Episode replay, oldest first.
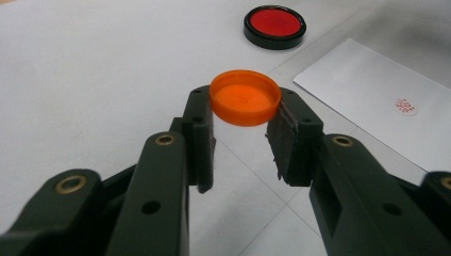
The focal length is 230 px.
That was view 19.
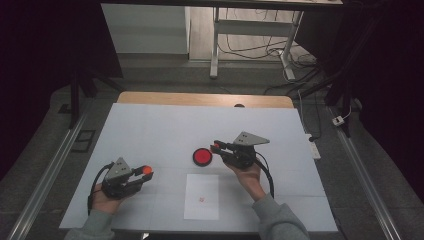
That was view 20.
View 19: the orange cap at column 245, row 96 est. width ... 1.2 inches
